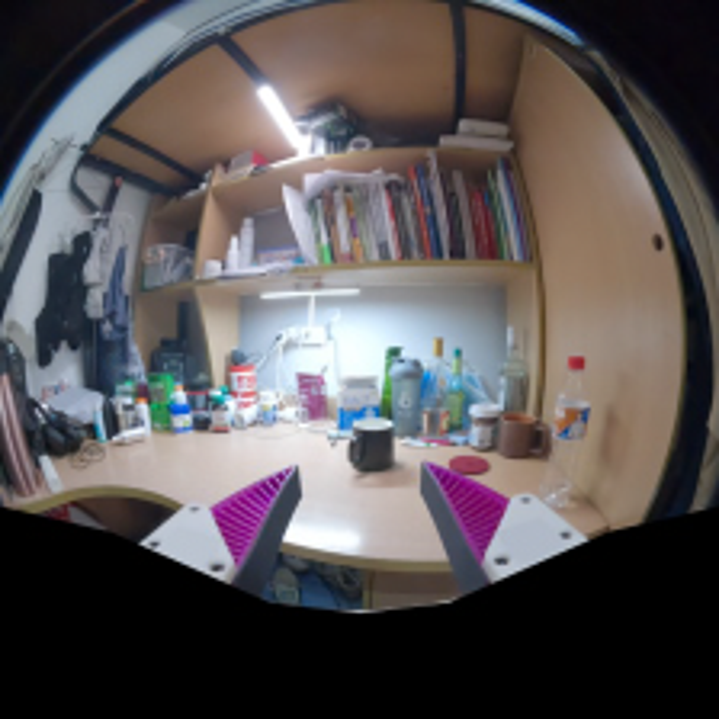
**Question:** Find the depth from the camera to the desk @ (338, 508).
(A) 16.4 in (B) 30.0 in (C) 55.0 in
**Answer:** A

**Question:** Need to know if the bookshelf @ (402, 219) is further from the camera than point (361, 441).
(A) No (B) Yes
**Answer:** B

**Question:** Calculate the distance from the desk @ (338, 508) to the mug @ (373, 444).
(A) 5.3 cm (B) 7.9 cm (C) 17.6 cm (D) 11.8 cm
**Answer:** C

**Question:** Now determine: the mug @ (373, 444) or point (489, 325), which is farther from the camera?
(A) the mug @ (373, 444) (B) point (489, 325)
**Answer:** B

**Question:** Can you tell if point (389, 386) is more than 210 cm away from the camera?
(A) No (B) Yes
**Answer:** A

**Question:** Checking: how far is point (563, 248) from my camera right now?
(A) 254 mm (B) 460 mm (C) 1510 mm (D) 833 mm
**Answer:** B

